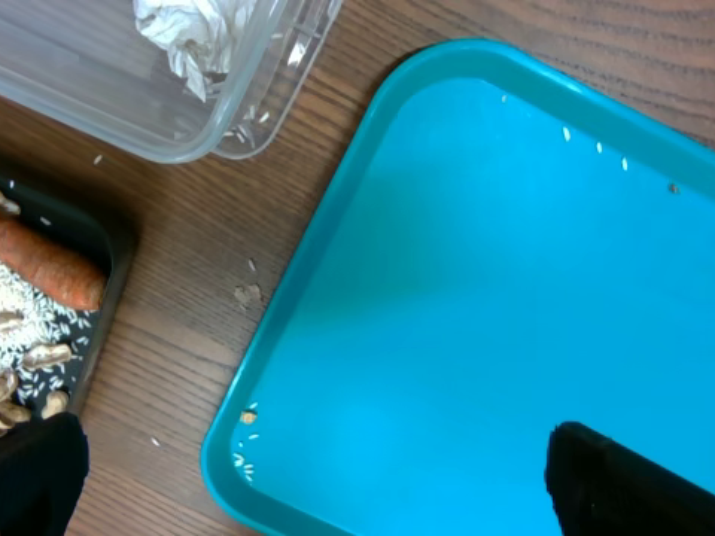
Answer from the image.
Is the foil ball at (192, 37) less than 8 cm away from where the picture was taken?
No
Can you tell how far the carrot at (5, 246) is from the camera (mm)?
In camera coordinates, the carrot at (5, 246) has a depth of 240 mm.
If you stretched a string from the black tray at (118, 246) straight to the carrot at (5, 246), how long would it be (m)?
The straight-line distance between the black tray at (118, 246) and the carrot at (5, 246) is 0.058 m.
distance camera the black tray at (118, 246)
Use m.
The camera is separated from the black tray at (118, 246) by 0.251 m.
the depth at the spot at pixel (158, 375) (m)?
The spot at pixel (158, 375) appears at a camera distance of 0.288 m.
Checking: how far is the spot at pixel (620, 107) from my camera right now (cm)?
From the lens, the spot at pixel (620, 107) is about 23.2 cm away.
